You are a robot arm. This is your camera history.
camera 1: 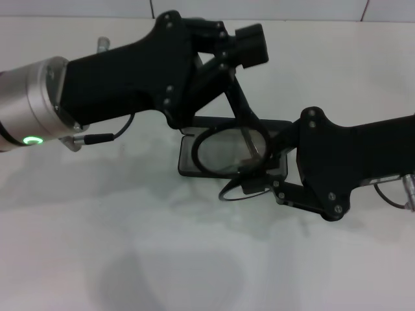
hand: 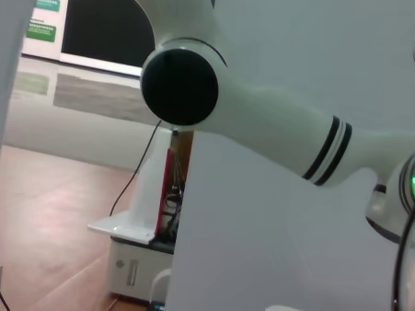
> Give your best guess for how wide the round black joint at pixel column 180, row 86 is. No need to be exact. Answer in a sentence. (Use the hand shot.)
It measures about 5 cm.
